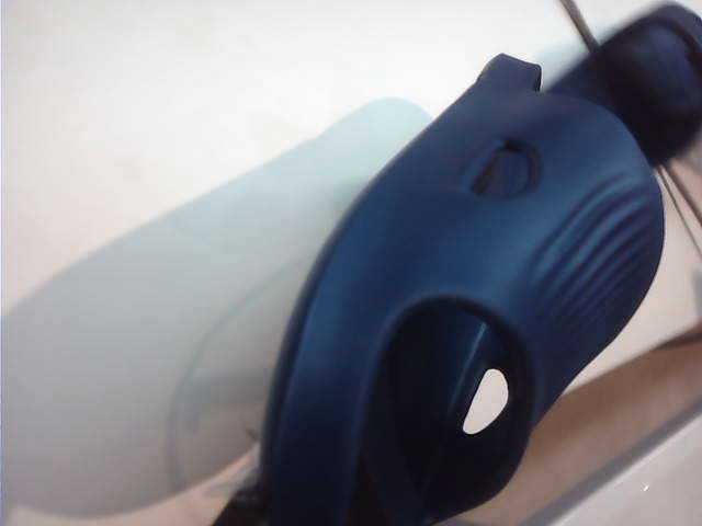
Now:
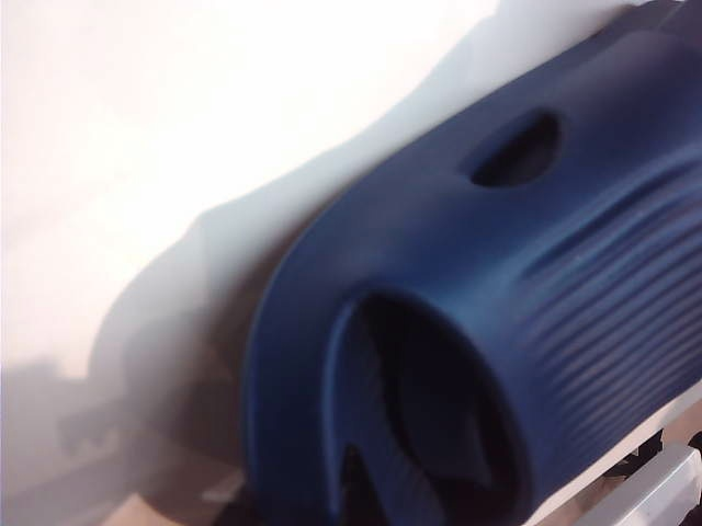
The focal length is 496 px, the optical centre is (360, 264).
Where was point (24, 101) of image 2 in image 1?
[128, 162]
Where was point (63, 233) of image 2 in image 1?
[150, 211]
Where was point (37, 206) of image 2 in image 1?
[138, 201]
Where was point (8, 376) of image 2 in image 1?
[136, 272]
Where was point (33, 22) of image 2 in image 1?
[126, 133]
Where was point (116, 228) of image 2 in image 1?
[171, 208]
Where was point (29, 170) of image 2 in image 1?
[133, 187]
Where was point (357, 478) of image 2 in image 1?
on the gripper
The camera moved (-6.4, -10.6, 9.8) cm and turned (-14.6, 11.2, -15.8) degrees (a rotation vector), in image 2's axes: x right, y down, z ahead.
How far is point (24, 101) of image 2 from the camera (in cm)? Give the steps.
Match in image 1: (128, 162)
Lens distortion: small
Corrected for the turn = (128, 162) rotated by (14.6, -11.2, 15.8) degrees = (27, -95)
Parallax in y = -95 - 101 = -196 px
Pixels from centre = -95 - 264 = -359 px
Depth = (focal length * move down - pixels from centre * move ahead) / parallax = (496 * (-10.6) - (-359) * 9.8) / (-196) = (-5257.6 - (-3518.2)) / (-196) = -1739.4 / (-196) = 8.9 cm
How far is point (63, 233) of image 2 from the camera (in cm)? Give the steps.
Match in image 1: (150, 211)
Lens distortion: small
Corrected for the turn = (150, 211) rotated by (14.6, -11.2, 15.8) degrees = (47, -20)
Parallax in y = -20 - 233 = -253 px
Pixels from centre = -20 - 264 = -284 px
Depth = (focal length * move down - pixels from centre * move ahead) / parallax = (496 * (-10.6) - (-284) * 9.8) / (-253) = (-5257.6 - (-2783.2)) / (-253) = -2474.4 / (-253) = 9.8 cm
